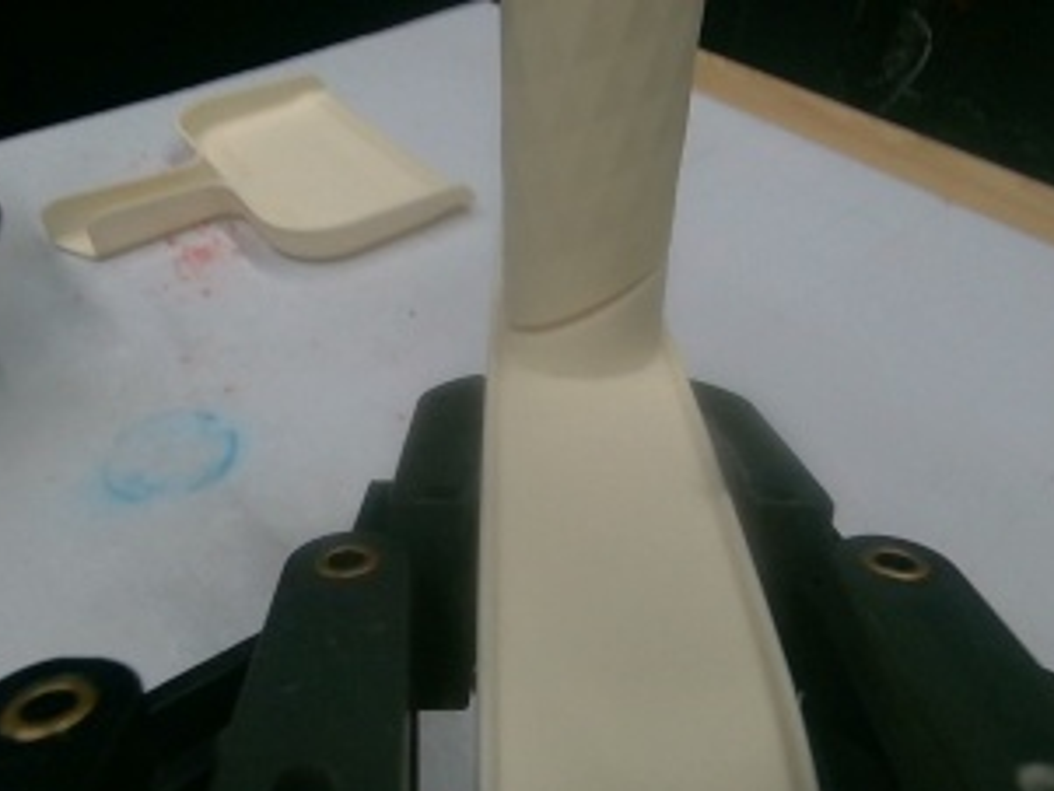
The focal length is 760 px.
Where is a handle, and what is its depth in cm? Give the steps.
Pixel: (106, 218)
Opposite edges: (53, 238), (222, 182)
Apparent size = sqrt((222 - 53)^2 + (238 - 182)^2) = 178 px
Real size ≈ 8.5 cm
Distance = focal length * real size / apparent size = 760 * 8.5 / 178 = 36.3 cm
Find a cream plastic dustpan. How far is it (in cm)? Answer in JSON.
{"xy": [299, 166], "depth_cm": 42.7}
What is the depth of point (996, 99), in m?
1.663
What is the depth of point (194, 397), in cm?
30.2
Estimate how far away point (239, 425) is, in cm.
29.1
